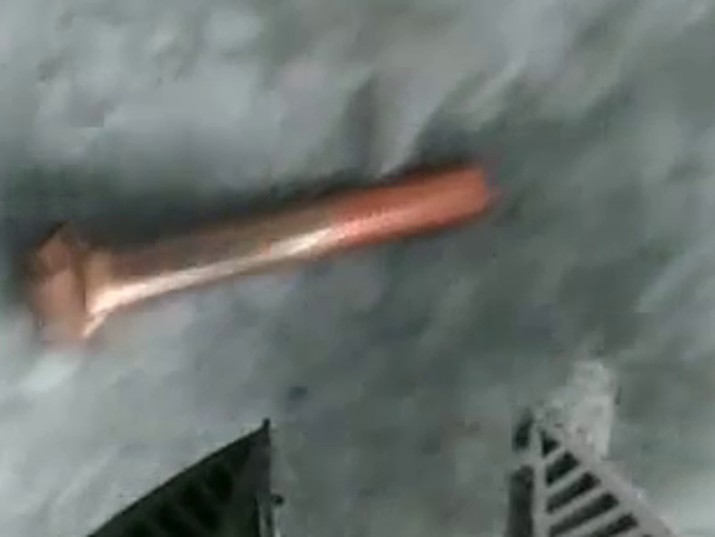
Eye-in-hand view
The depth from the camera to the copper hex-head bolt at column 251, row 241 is 159 mm.
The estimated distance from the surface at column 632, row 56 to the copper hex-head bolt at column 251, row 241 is 75 mm.
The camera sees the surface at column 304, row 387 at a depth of 171 mm.
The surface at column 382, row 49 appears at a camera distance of 169 mm.
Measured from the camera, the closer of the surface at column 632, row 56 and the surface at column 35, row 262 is the surface at column 35, row 262.
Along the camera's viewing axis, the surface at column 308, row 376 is 171 mm out.
